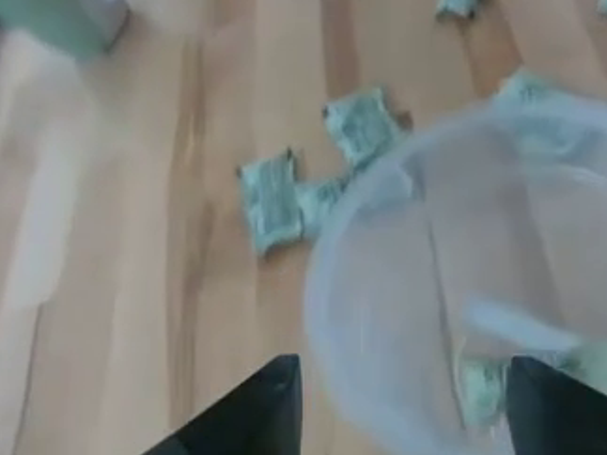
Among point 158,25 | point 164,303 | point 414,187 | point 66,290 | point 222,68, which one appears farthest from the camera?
point 158,25

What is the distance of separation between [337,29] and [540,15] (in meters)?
0.116

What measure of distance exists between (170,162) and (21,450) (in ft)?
0.571

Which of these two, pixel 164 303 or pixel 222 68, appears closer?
pixel 164 303

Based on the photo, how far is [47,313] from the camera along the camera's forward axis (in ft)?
1.156

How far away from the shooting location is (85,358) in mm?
321

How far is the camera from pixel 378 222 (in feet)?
0.612

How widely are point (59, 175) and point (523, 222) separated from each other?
305 millimetres

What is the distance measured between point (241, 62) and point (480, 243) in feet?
0.686

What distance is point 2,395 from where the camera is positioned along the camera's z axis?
1.099 ft

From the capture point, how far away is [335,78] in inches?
13.46

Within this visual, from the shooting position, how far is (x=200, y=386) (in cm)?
27.9

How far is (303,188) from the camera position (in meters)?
0.308

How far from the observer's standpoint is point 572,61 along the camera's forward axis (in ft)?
0.901

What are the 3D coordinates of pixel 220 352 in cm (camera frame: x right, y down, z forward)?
(-3.8, 5.8, 28.3)

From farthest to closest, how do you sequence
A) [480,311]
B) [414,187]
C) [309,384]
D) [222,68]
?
[222,68], [309,384], [480,311], [414,187]

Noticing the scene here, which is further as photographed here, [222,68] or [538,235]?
[222,68]

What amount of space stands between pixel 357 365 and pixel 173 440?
0.316 ft

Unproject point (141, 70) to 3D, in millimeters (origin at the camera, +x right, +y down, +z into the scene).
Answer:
(-109, -106, 435)

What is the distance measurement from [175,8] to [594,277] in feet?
1.162

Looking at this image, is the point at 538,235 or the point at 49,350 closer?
the point at 538,235

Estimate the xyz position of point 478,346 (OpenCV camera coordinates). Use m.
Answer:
(0.066, 0.045, 0.221)

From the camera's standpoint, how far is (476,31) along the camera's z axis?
12.26 inches
